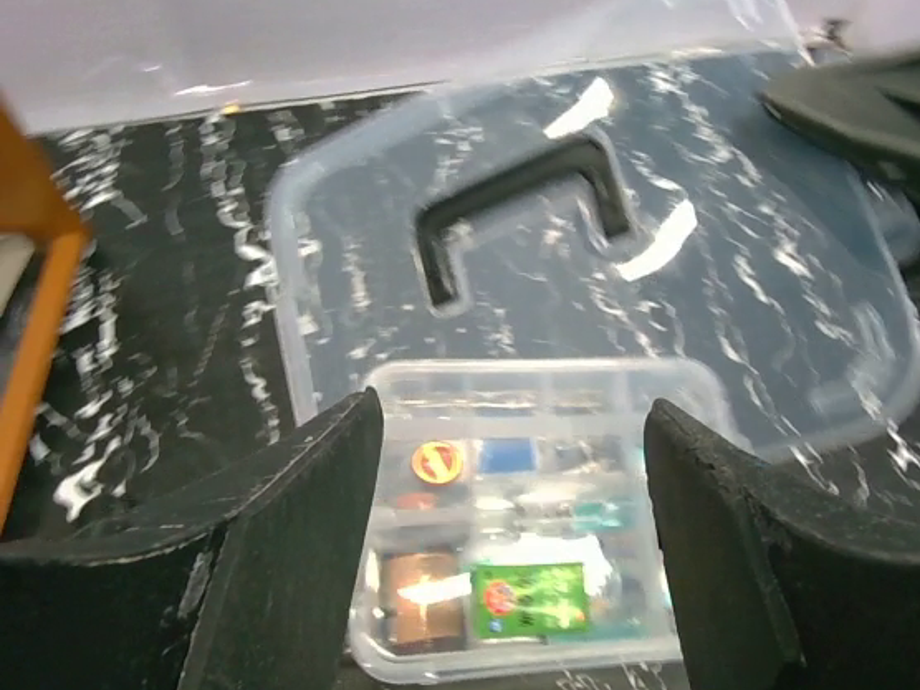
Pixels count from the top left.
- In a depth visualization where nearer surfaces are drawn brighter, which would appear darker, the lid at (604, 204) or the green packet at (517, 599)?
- the green packet
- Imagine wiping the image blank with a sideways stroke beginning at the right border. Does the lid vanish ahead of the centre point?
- yes
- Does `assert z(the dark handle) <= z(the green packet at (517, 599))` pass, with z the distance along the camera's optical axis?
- yes
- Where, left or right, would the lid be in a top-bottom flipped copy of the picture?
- right
